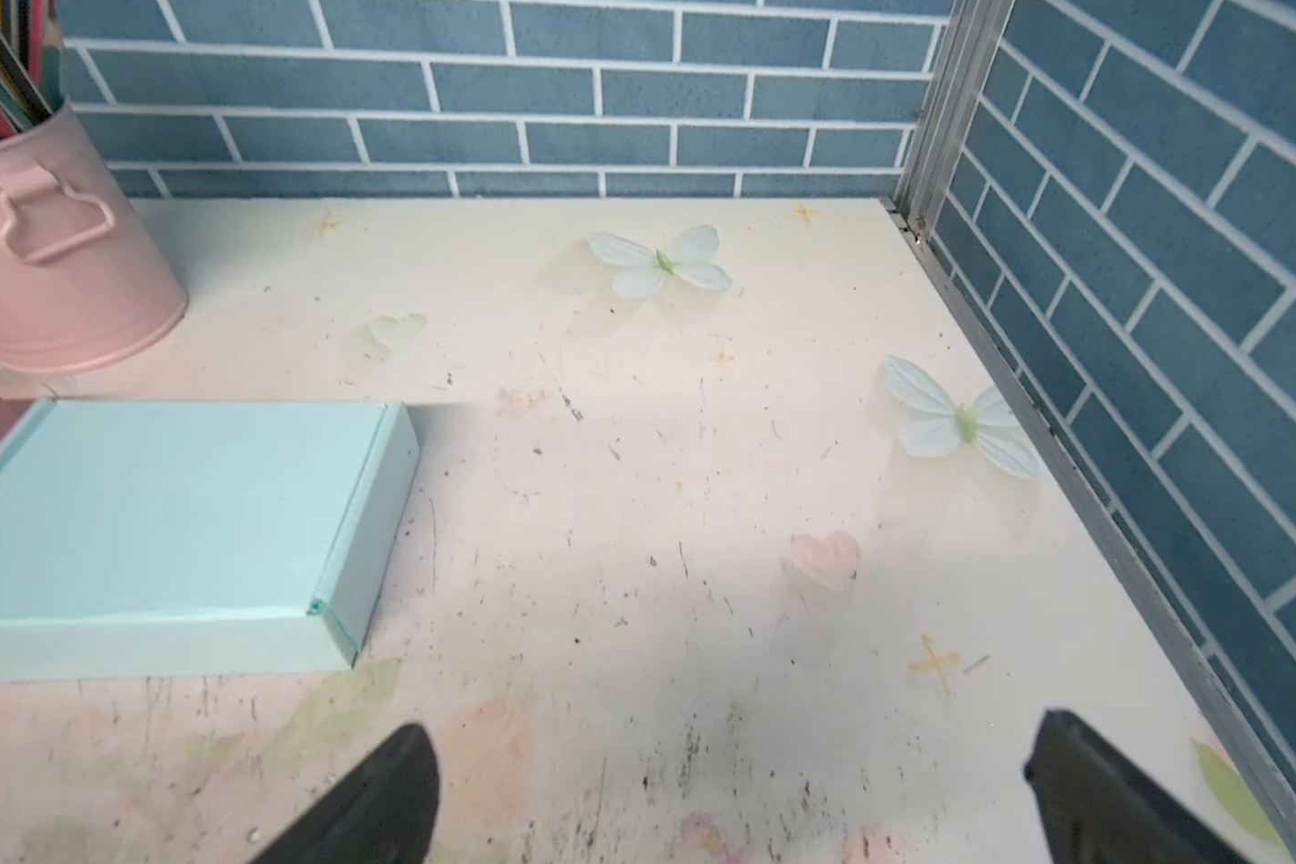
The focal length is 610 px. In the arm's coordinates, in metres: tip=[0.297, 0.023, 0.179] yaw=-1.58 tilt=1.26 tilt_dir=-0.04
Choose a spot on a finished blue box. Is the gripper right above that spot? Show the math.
Finished blue box: at (154, 538)
Going straight down, the gripper lands: below the picture
Error right in the picture ≈ -0.216 m
Error up in the picture ≈ 0.108 m
Picture right, in the arm's axes = (cos(yaw), sin(yaw)) = (cos(-1.58), sin(-1.58)) = (-0.009, -1.000)
Picture up, in the arm's axes = (-sin(yaw), cos(yaw)) = (1.000, -0.009)
Move = error right × picture right + error up × picture up = -0.216 × (-0.009, -1.000) + 0.108 × (1.000, -0.009) = (0.110, 0.215) m
New position = tip + move = (0.297, 0.023) + (0.110, 0.215) = (0.407, 0.238) m
Length of the move = √(0.110² + 0.215²) = 0.242 m
Lined up (within 0.02 m)? 0.242 ≥ 0.02, so no
